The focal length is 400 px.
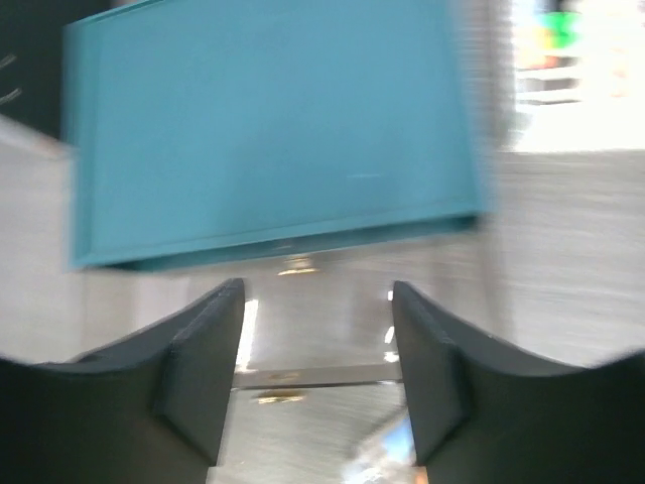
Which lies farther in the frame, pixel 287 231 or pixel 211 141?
pixel 211 141

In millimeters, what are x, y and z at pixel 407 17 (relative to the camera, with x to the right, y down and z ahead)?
(59, -159, 278)

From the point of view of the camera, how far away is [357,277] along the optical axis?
420 mm

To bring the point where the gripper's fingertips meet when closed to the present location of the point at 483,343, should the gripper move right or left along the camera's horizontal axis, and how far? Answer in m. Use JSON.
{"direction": "right", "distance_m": 0.038}

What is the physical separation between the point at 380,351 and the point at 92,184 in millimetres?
308

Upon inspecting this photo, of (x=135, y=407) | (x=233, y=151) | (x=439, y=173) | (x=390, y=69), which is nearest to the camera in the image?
(x=135, y=407)

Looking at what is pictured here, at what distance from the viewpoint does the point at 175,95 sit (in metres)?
0.321

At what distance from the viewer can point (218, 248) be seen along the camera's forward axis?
0.290 m

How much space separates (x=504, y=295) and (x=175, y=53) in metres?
0.368

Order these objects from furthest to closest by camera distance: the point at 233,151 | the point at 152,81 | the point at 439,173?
1. the point at 152,81
2. the point at 233,151
3. the point at 439,173

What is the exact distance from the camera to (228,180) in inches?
11.62

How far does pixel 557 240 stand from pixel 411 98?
0.219 m

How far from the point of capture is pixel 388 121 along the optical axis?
10.63 inches

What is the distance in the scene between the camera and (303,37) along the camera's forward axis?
0.976 ft

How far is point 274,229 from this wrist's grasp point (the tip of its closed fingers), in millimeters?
136

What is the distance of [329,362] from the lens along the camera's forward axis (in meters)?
0.414

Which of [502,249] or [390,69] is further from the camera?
[502,249]

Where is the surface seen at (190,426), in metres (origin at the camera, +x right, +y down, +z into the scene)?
(-0.030, 0.042, 0.089)

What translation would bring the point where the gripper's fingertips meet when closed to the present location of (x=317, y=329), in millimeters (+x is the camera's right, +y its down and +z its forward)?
(-4, 76, 274)

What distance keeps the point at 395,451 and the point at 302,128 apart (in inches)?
12.42

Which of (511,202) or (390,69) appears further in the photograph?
(511,202)

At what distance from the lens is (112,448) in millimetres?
61

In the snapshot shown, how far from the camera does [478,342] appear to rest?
0.088m

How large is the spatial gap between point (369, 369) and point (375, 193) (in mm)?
214

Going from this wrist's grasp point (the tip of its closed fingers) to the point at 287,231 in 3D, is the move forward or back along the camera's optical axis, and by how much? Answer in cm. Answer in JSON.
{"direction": "forward", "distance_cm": 12.7}

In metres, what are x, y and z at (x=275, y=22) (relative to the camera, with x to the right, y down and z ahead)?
(-0.038, -0.171, 0.306)

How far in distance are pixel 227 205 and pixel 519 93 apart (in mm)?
318
